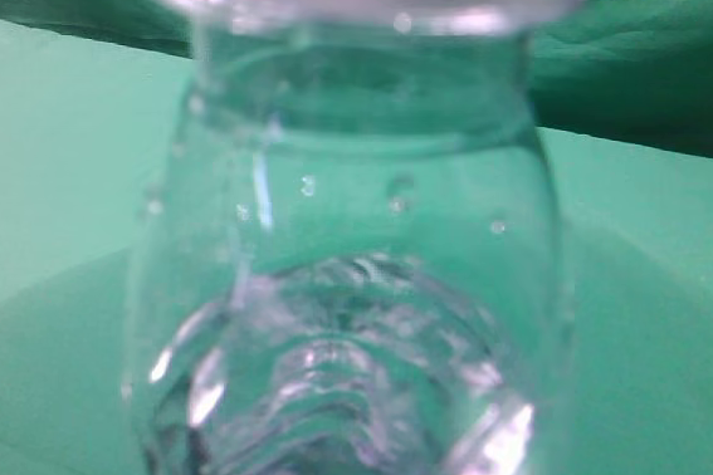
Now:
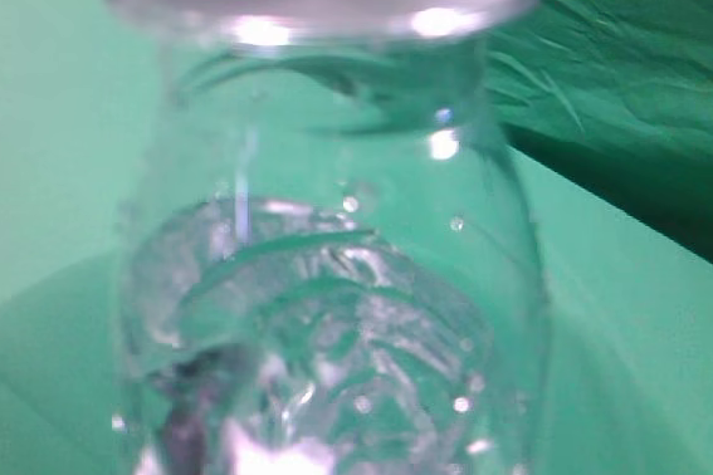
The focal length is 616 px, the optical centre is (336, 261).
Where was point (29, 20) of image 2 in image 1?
out of view
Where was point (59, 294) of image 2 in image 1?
out of view
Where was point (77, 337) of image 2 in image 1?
[18, 362]
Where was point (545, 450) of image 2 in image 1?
[577, 350]
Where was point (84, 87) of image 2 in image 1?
[5, 154]
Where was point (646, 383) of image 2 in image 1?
[667, 265]
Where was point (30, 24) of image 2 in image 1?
out of view
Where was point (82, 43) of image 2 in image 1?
out of view
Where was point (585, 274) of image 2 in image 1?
[565, 190]
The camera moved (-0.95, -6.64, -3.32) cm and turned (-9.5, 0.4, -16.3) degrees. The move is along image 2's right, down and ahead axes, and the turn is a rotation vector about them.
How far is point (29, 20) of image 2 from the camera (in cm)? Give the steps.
In image 1: out of view, so can't triangulate
Depth by eye ≈ 40.2 cm
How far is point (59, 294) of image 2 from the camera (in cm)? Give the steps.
In image 1: out of view, so can't triangulate
Depth by eye ≈ 27.0 cm
